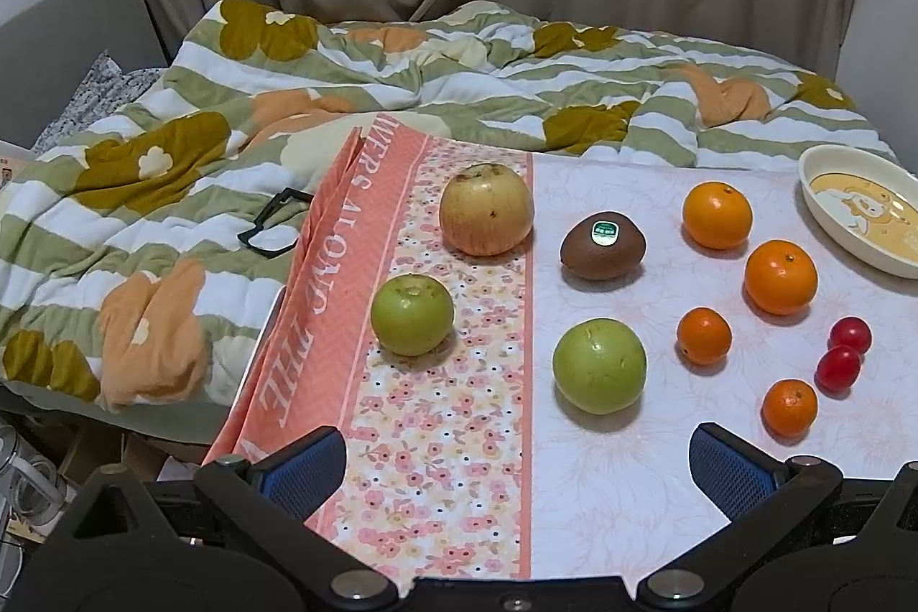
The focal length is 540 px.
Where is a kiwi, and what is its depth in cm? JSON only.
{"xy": [603, 246], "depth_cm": 37.7}
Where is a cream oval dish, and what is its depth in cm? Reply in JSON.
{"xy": [867, 201], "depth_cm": 49.0}
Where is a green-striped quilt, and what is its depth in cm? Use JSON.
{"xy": [105, 282], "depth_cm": 66.1}
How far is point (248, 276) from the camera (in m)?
0.67
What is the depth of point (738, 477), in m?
0.11
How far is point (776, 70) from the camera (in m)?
1.20
